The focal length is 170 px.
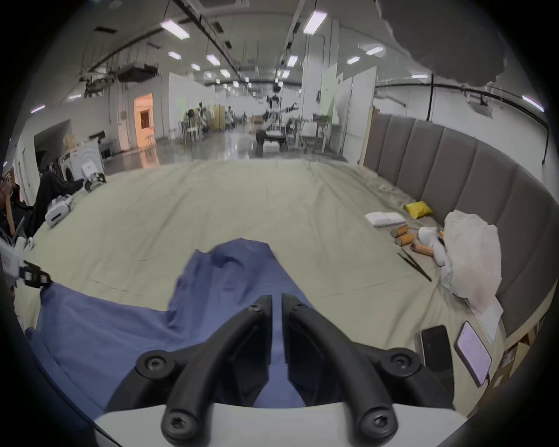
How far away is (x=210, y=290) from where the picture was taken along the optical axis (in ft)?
0.741

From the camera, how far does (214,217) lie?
0.380 m

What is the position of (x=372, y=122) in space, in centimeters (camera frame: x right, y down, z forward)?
(52.8, -57.7, 73.5)

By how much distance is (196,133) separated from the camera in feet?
14.237

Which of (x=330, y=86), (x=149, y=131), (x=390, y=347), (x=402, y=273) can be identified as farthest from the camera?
(x=149, y=131)

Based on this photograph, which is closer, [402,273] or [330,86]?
[402,273]

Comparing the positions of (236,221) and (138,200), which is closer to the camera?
(236,221)

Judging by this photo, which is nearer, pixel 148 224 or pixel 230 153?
pixel 148 224

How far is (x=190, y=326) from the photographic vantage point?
17.4cm

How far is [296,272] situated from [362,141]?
2.592 metres

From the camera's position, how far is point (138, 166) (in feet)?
9.091

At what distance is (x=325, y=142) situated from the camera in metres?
3.504

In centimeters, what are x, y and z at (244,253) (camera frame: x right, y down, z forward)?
(-6.0, 5.0, 27.4)

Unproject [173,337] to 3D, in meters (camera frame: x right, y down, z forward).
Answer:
(-0.139, 0.150, 0.155)

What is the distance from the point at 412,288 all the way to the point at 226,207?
1.545 feet

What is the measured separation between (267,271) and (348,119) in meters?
3.405

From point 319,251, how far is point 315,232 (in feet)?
0.178

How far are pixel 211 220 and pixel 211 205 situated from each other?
0.244 feet

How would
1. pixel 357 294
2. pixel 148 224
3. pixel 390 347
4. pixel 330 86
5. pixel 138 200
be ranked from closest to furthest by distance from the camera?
1. pixel 390 347
2. pixel 357 294
3. pixel 148 224
4. pixel 138 200
5. pixel 330 86

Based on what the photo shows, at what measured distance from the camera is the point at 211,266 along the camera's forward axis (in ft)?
0.852

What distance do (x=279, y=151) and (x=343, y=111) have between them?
5.303ft

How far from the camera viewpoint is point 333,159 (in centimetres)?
305.2

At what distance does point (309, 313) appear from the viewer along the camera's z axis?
75 mm
